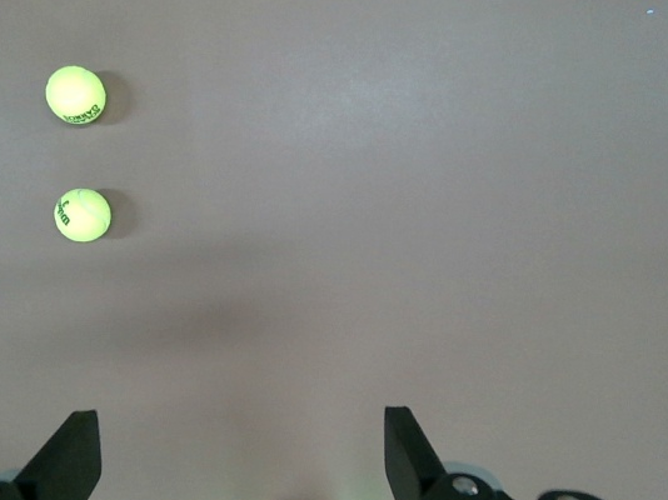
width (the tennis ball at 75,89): 0.066 meters.
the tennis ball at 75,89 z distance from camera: 0.564 meters.
